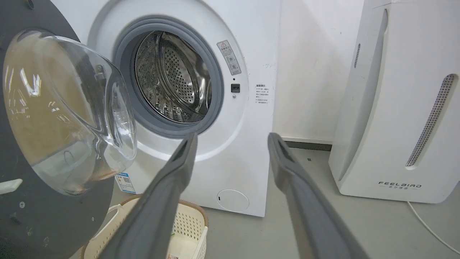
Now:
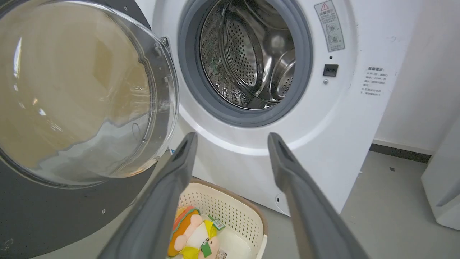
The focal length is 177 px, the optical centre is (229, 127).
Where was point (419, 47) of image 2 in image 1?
[311, 66]
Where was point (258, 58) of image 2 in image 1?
[193, 79]
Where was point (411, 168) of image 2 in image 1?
[323, 157]
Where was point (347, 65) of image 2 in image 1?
[245, 84]
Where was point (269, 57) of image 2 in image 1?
[202, 78]
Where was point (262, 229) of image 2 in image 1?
[204, 222]
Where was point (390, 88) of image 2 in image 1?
[272, 98]
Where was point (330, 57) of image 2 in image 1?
[234, 79]
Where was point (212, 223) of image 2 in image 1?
hidden
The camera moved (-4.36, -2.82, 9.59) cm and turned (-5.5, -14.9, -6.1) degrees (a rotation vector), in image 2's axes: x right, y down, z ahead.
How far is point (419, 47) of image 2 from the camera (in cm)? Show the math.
Match in image 1: (311, 66)
Lens distortion: too large to triangulate
Depth by eye ≈ 56.5 cm
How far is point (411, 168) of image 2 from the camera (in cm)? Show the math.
Match in image 1: (323, 157)
Lens distortion: too large to triangulate
Depth by eye ≈ 70.5 cm
